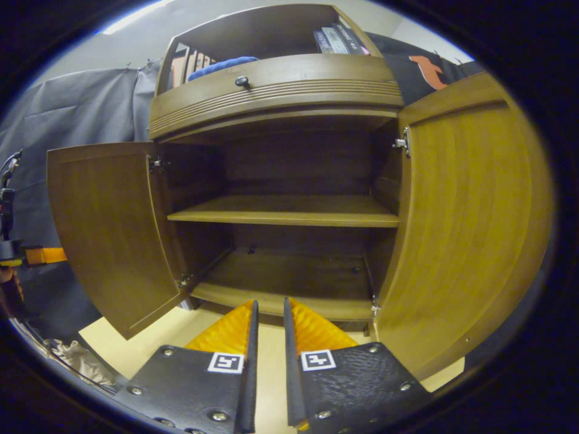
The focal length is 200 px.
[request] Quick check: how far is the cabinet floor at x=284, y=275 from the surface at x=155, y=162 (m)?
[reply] 0.497 meters.
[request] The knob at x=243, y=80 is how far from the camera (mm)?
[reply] 246 millimeters.
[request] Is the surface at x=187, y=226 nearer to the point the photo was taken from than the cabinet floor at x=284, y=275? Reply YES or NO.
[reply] YES.
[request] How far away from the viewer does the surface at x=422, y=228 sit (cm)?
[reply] 21.9 centimeters.
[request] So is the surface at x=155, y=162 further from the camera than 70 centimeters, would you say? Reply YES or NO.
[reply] NO.
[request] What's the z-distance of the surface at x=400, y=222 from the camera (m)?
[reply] 0.293 meters.
